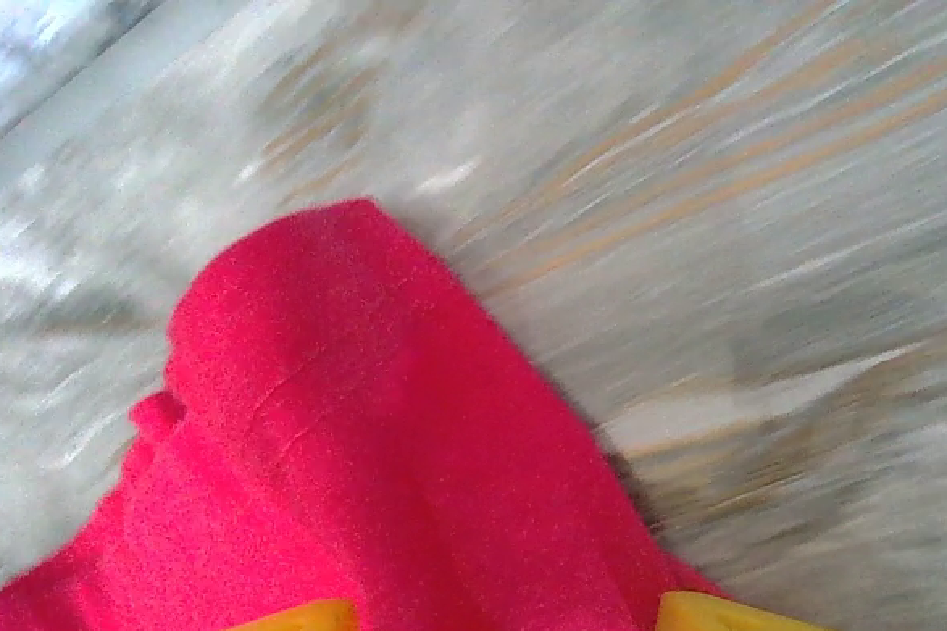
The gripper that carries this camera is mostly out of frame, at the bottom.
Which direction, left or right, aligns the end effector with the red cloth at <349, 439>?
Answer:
Going by the photo, left.
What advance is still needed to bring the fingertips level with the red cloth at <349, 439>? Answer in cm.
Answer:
Estimated 2.4 cm.
